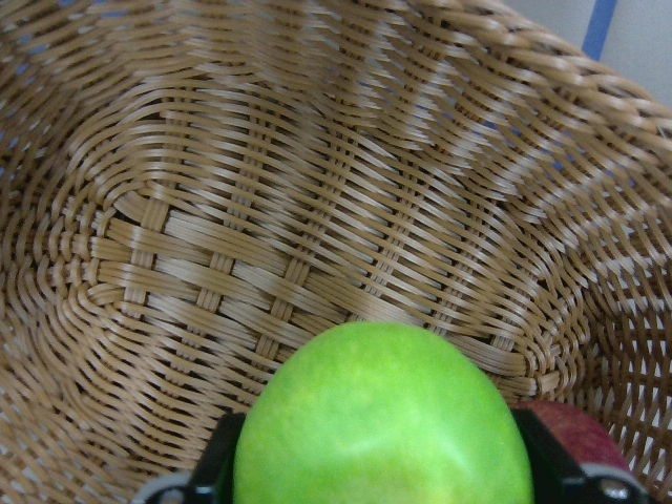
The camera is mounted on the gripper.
### Check whether the apple at <379, 415> sits less than 10 cm away from the jaw tips. Return JSON.
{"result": true}

